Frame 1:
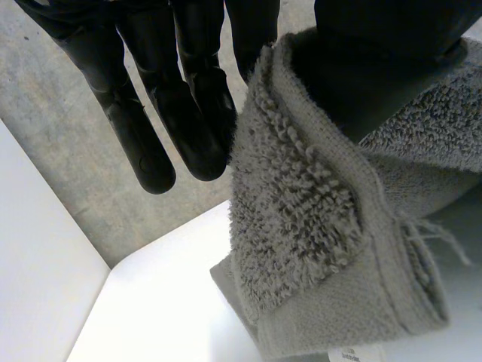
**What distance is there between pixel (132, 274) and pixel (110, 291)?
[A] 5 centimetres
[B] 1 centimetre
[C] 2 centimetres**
[A]

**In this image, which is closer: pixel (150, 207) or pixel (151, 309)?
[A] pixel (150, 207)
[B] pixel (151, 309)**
[B]

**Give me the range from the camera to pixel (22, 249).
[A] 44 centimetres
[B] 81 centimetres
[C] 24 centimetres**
[A]

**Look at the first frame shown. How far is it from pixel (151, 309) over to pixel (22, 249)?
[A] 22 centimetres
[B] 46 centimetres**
[A]

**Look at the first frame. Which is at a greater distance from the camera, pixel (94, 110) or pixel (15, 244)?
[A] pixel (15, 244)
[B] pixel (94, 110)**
[B]

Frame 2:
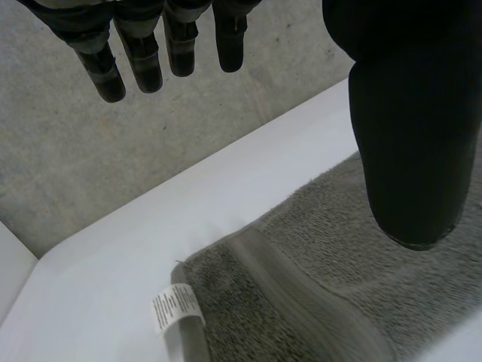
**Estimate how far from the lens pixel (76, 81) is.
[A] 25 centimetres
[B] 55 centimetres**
[B]

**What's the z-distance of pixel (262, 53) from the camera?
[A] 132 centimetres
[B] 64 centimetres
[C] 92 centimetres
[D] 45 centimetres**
[B]

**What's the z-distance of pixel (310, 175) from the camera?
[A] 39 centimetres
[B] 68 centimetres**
[A]

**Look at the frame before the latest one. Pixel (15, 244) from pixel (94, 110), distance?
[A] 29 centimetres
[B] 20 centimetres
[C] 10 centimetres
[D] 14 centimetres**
[A]

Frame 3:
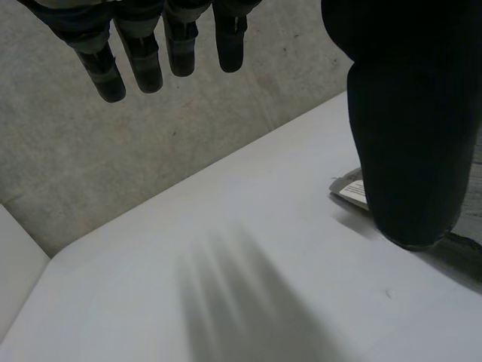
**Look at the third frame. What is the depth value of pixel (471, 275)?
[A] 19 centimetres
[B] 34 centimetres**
[A]

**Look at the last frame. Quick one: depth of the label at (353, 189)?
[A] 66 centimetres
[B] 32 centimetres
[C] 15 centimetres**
[B]

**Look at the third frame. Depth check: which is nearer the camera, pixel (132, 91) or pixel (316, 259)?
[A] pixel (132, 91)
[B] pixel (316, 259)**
[B]

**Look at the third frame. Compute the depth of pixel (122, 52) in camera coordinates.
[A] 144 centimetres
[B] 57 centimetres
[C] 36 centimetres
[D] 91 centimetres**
[B]

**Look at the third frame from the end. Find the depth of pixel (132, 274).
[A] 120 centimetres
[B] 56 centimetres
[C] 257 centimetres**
[B]

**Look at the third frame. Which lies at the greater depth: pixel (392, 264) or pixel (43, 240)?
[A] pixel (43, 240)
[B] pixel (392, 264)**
[A]

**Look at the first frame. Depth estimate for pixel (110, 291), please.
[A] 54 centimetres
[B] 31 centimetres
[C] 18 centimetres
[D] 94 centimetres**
[A]

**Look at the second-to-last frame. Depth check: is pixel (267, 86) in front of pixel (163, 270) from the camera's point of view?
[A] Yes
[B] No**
[B]

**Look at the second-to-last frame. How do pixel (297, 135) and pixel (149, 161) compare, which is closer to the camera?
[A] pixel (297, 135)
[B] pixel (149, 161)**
[A]

